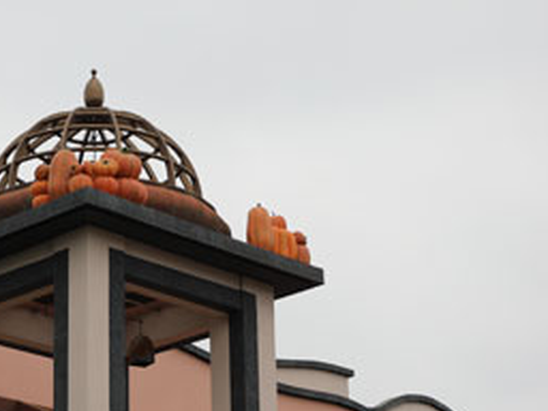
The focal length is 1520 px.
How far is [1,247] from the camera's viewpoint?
19185mm

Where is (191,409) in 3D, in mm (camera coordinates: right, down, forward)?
(-1492, 3715, 27543)

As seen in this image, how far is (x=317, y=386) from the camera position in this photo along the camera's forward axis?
3858cm

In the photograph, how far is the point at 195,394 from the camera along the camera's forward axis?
27.8m

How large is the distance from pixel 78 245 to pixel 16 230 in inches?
34.2

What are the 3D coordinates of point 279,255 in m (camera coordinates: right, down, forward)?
(0.07, 0.68, 20.47)

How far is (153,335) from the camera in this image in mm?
21558

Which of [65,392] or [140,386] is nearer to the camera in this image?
[65,392]

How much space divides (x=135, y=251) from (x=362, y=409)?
49.1 ft

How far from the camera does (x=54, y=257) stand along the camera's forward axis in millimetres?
18717

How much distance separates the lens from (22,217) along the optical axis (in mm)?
18696

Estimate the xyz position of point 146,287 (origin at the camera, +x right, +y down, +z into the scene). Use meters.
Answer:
(-1.61, 1.04, 19.20)

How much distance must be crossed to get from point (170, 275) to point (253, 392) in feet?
6.37

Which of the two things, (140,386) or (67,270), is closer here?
(67,270)

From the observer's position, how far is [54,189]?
18.9 m

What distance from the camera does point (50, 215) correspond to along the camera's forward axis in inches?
722

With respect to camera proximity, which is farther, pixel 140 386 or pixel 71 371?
pixel 140 386

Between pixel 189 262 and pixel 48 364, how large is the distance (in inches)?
229

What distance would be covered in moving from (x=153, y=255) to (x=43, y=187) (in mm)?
1631

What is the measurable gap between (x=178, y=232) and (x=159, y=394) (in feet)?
27.5

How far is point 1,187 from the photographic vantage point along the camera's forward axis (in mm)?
20536
